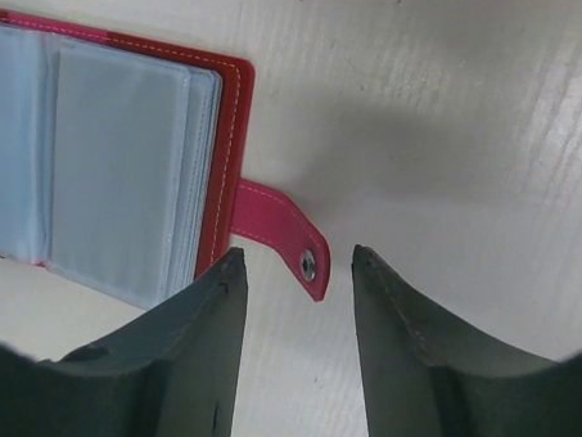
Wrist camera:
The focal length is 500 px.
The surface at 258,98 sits 6.7 inches from the camera.
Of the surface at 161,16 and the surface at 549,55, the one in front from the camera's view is the surface at 549,55.
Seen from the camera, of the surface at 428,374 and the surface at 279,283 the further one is the surface at 279,283.
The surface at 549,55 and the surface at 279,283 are 4.6 inches apart.
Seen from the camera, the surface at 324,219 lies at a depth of 6.9 inches.
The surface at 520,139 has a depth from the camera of 5.7 inches.
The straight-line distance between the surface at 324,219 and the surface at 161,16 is 3.6 inches.
